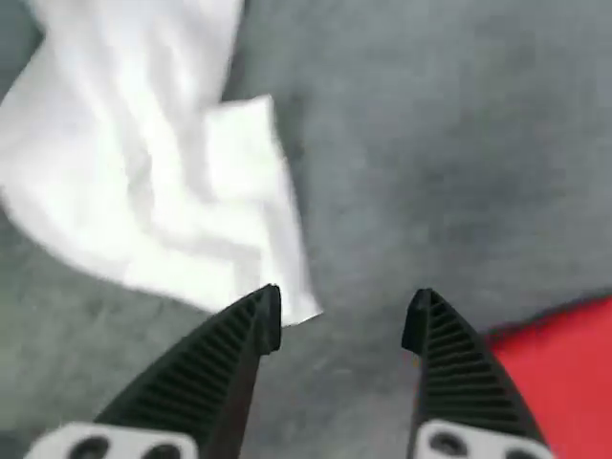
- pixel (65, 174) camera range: 0.24 m
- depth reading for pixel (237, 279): 0.27 m
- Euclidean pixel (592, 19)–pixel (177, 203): 0.28 m
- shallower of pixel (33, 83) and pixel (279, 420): pixel (33, 83)
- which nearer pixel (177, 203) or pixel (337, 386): pixel (177, 203)
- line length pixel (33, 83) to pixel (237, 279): 0.16 m
